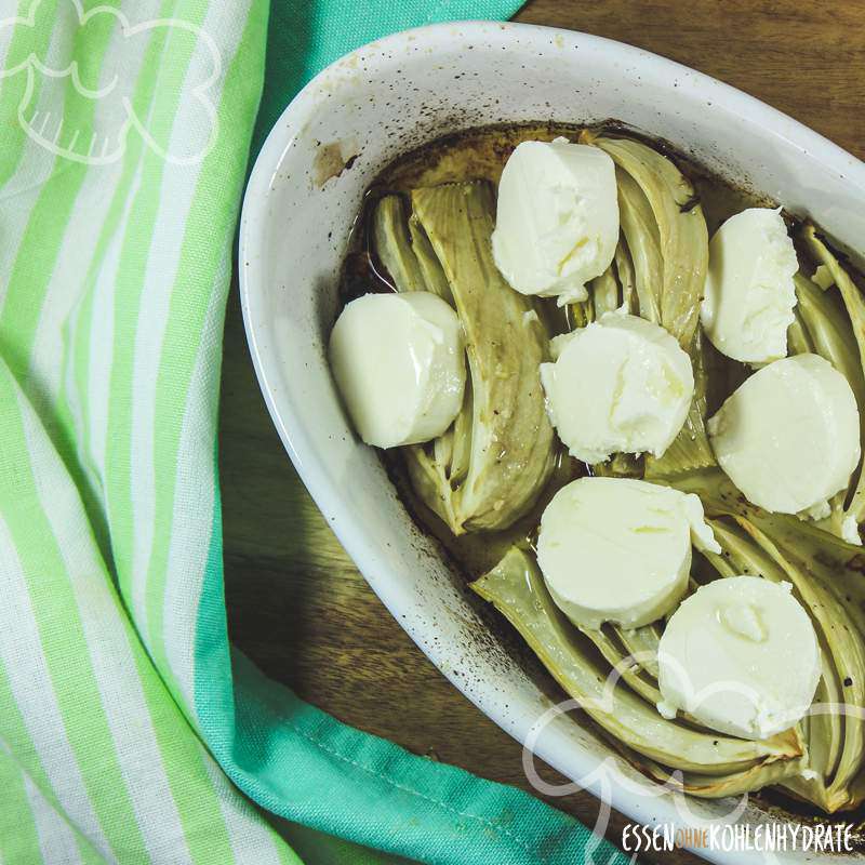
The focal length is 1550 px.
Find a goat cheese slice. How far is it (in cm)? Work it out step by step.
Location: (620, 549)
Edge pixels: (542, 571), (706, 526)
Apparent size = sqrt((706 - 542)^2 + (571 - 526)^2) = 170 px
Real size ≈ 4.6 cm
Distance from the camera = focal length * real size / apparent size = 1550 * 4.6 / 170 = 41.9 cm
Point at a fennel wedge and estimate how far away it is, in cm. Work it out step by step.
Location: (495, 354)
Edge pixels: (440, 185), (505, 526)
Apparent size = sqrt((505 - 440)^2 + (526 - 185)^2) = 347 px
Real size ≈ 9.6 cm
Distance from the camera = focal length * real size / apparent size = 1550 * 9.6 / 347 = 42.9 cm
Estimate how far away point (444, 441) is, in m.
0.44
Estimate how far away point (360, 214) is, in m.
0.45
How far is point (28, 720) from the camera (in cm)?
43.5
